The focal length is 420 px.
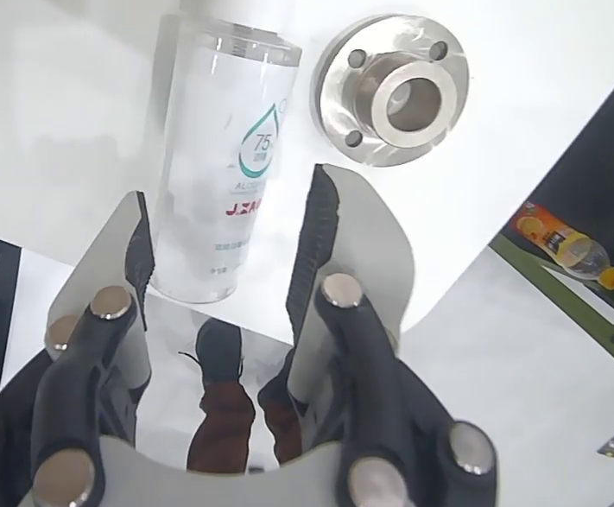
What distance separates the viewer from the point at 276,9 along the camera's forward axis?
113 mm

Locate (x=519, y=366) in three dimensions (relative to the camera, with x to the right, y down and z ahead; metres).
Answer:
(0.586, 0.318, 1.305)

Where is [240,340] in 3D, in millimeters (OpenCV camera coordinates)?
(-175, 219, 1043)

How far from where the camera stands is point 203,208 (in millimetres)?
135

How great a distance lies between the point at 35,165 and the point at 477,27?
0.590 feet

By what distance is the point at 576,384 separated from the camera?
55.80 inches

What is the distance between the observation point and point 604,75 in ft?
0.58

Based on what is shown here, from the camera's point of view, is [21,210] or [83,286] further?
[21,210]

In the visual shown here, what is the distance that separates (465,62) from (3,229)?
0.654 ft

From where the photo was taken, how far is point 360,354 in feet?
0.26

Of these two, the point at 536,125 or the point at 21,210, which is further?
the point at 536,125

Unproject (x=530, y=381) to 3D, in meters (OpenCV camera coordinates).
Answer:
(0.638, 0.370, 1.352)

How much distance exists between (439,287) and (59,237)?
7.15 inches

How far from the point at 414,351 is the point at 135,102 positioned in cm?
112.8

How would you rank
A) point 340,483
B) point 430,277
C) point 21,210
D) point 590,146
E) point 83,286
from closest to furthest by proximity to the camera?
point 340,483, point 83,286, point 21,210, point 430,277, point 590,146

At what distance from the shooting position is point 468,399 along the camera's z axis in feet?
4.37

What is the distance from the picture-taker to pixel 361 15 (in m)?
0.14

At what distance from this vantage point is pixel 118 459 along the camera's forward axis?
6.2 centimetres

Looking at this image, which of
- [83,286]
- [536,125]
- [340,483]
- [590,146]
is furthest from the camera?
[590,146]

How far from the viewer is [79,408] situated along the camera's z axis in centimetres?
6.5

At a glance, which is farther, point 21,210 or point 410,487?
point 21,210

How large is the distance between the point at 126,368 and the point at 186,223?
6.6cm

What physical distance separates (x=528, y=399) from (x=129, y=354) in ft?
5.05
